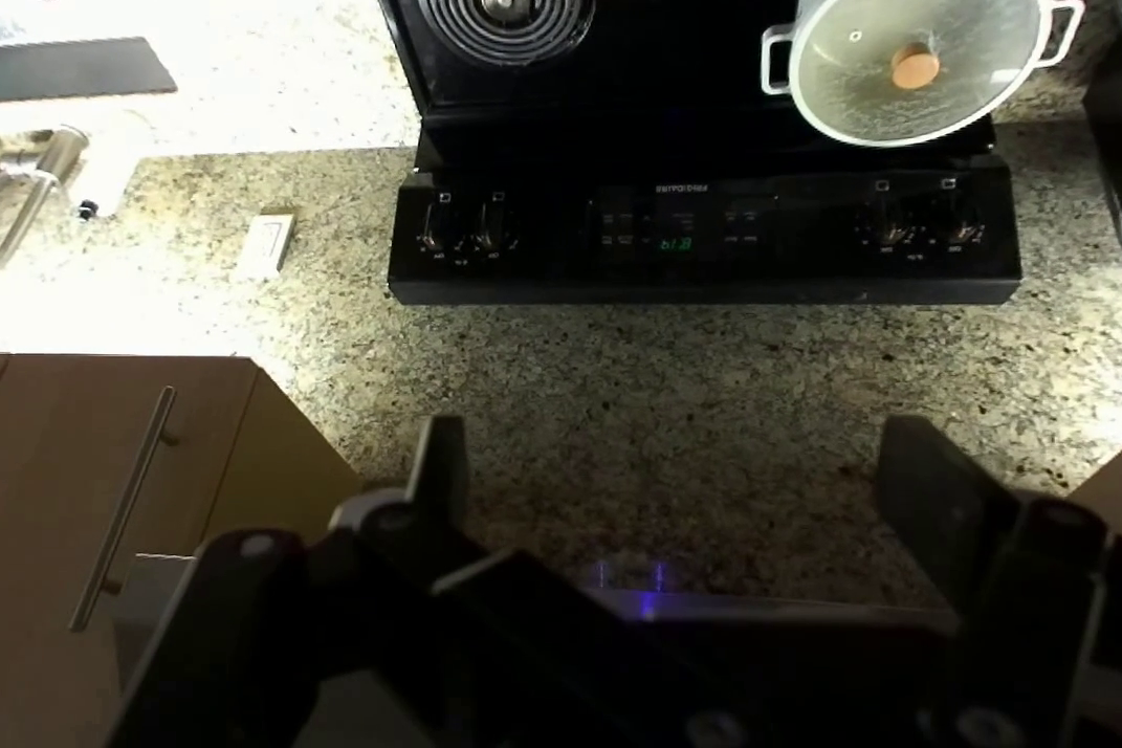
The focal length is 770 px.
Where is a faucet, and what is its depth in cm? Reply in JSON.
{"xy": [65, 152], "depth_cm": 124.8}
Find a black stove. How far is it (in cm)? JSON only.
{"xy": [696, 244], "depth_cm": 94.5}
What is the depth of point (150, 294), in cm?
115.2
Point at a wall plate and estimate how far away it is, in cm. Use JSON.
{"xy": [266, 244], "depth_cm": 116.3}
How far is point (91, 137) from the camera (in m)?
1.254
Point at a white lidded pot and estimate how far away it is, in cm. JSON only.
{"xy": [905, 72], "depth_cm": 85.9}
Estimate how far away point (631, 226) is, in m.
0.965
